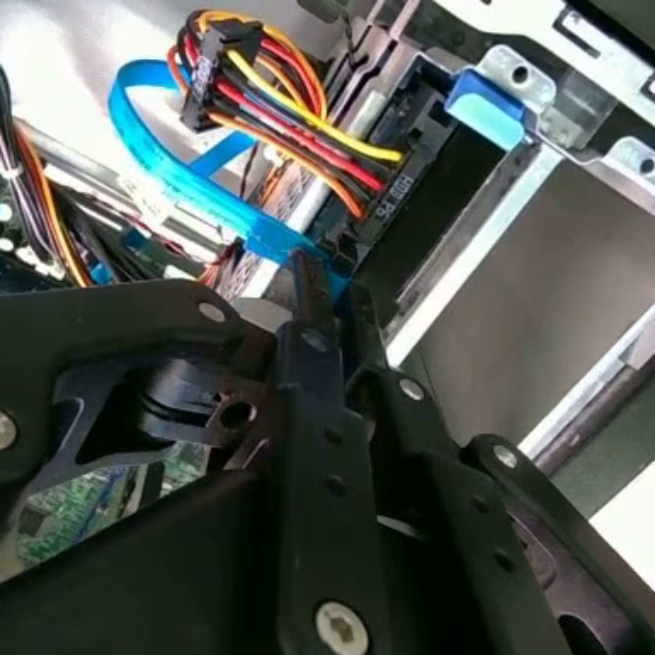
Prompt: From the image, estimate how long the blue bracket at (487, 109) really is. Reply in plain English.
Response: Roughly 1.7 centimetres at its longest.

